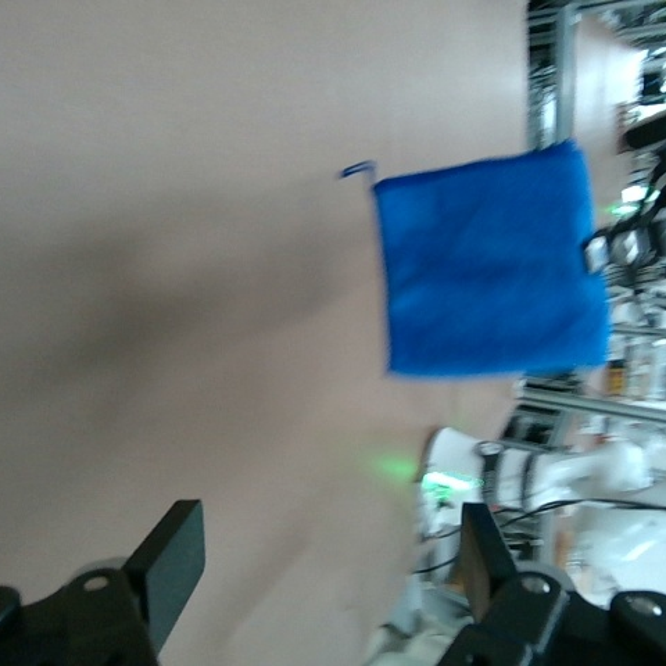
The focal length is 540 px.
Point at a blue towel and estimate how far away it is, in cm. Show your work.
Location: (494, 294)
Opposite edges: (483, 161), (501, 372)
Span in the image = sqrt((501 - 483)^2 + (372 - 161)^2) = 212 px
Actual span: about 14.9 cm
Depth = focal length * actual span / span in the image = 540 * 14.9 / 212 = 38.0 cm
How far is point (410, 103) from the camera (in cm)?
87.5
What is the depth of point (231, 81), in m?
0.536
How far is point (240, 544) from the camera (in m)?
0.618
